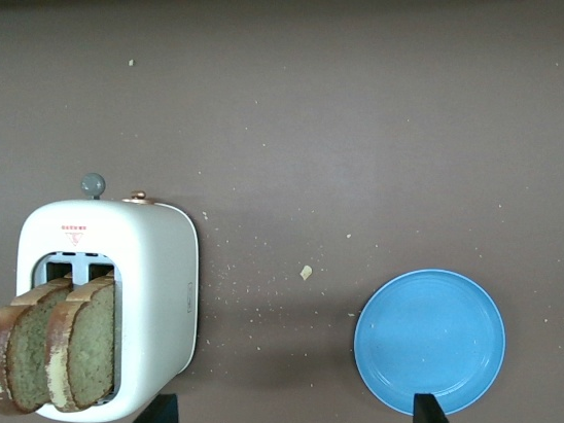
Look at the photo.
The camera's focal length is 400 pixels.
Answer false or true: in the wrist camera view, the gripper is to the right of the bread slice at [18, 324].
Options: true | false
true
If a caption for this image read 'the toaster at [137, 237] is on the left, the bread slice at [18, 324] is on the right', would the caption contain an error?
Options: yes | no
yes
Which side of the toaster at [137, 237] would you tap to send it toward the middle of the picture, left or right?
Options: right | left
left
